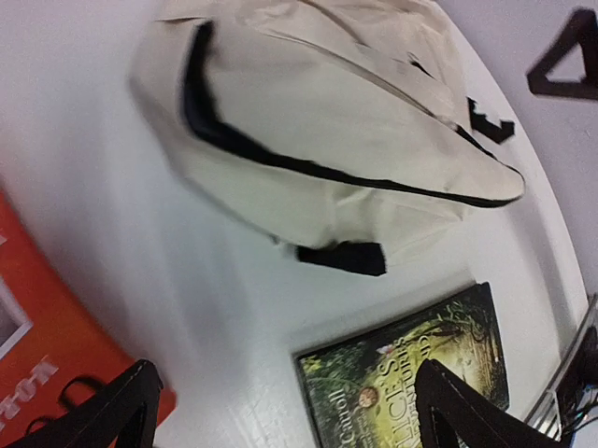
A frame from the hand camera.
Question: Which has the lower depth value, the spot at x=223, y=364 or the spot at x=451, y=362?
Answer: spot at x=223, y=364

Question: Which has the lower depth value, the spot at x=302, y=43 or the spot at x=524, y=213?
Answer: spot at x=302, y=43

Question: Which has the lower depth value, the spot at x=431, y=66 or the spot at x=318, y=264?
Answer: spot at x=318, y=264

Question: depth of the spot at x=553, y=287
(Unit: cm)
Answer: 36.2

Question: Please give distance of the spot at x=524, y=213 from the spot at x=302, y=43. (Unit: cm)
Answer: 38.7

